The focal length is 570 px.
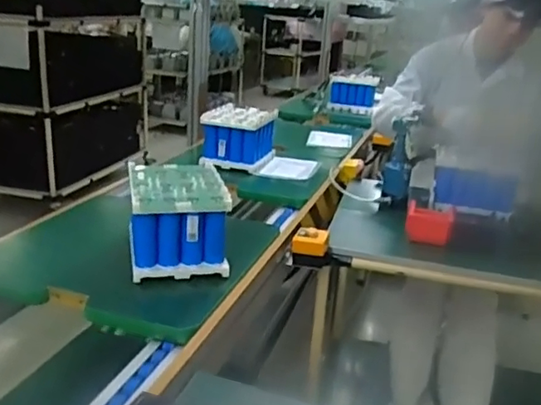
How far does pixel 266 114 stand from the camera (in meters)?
1.731

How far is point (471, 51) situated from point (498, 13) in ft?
0.489

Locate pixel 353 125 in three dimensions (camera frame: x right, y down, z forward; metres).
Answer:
(0.386, -0.355, 2.637)

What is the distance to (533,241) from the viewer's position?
137.3cm

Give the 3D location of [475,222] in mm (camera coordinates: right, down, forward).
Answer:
(507, 48, 1415)

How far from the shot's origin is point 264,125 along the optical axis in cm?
166.8

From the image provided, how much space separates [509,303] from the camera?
83.22 inches

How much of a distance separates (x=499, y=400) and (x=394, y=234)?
55.3 centimetres

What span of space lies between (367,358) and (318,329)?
78.6 centimetres

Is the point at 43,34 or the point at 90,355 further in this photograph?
the point at 43,34

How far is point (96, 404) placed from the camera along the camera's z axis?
76.2 centimetres

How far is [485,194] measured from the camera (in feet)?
5.397

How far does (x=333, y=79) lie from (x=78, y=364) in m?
1.735

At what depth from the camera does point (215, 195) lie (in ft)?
3.351

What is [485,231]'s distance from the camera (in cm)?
141.0

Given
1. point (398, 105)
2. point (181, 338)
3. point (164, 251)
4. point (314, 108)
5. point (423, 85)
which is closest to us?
point (181, 338)

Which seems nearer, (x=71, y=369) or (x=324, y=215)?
(x=71, y=369)

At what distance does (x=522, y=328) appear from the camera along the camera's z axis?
2070mm

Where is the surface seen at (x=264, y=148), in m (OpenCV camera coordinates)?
(-0.020, -0.171, 1.789)

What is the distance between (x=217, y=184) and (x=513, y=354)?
149.7cm

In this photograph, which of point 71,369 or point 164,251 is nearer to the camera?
point 164,251

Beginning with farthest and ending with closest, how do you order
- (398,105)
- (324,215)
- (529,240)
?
(398,105) > (324,215) > (529,240)

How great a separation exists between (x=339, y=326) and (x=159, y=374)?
121.5 cm
